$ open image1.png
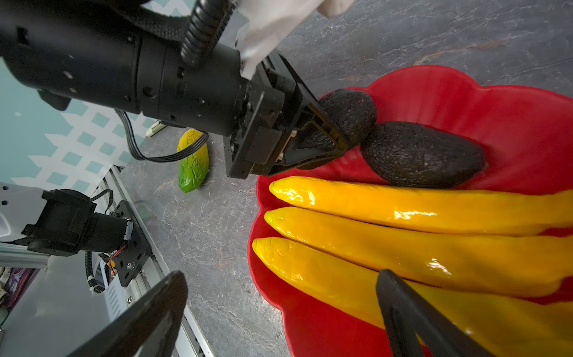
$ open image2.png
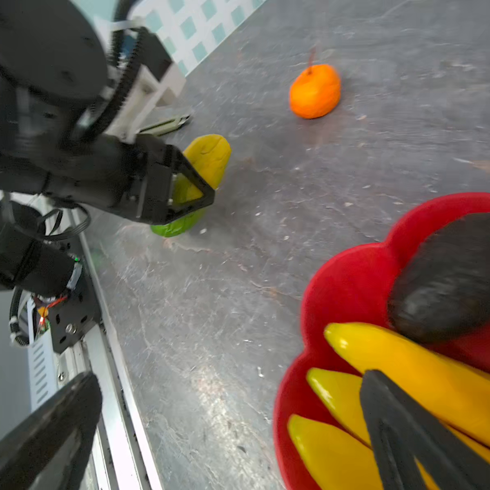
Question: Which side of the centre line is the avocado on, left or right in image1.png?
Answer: Right

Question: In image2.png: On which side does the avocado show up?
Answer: Right

